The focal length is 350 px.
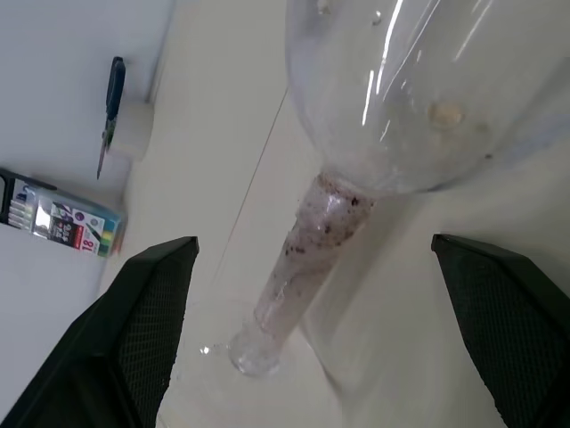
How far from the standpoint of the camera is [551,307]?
6.2 centimetres

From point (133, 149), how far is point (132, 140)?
1.7 centimetres

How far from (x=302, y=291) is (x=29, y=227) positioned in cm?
57.7

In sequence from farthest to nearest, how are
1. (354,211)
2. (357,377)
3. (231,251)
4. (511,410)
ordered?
(231,251), (357,377), (354,211), (511,410)

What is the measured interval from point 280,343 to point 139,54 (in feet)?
1.73

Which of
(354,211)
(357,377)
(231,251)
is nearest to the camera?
(354,211)

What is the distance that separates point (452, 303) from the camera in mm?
92

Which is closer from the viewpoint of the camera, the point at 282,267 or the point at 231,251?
the point at 282,267

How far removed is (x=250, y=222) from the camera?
0.811 ft

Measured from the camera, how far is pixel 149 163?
51.7 cm

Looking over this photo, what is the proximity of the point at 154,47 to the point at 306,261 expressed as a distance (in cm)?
54.4

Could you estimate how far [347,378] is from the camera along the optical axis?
14.8cm

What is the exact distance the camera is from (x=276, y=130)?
0.772 feet

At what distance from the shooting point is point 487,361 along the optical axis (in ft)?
0.25

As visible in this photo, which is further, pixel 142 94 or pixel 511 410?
pixel 142 94

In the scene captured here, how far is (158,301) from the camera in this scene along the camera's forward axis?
0.07m

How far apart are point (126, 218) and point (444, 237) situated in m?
0.56

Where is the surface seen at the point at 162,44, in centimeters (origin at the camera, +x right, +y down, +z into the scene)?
(-18.5, -26.5, 54.4)

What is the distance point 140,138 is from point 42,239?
28.6 cm

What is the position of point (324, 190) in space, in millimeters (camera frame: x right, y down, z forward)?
(13, -7, 103)

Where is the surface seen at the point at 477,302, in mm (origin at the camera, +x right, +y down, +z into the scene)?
(46, 21, 80)

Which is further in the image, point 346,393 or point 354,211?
point 346,393

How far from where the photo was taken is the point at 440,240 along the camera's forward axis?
95 mm
